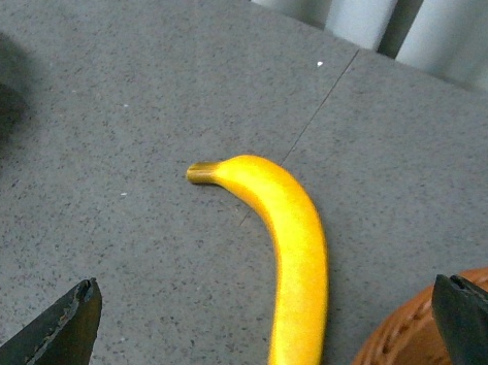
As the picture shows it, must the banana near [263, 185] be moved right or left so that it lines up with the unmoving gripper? left
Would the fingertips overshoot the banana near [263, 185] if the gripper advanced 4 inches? no
